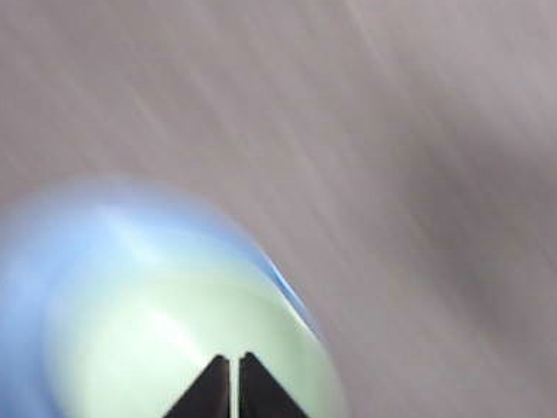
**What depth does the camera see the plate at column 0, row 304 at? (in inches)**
Around 15.0 in.

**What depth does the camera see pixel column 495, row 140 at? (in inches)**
Around 24.5 in.

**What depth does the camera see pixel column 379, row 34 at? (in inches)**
Around 27.2 in.

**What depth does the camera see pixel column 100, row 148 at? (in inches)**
Around 19.3 in.

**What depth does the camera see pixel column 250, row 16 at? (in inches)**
Around 25.6 in.

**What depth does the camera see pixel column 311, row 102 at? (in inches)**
Around 23.2 in.

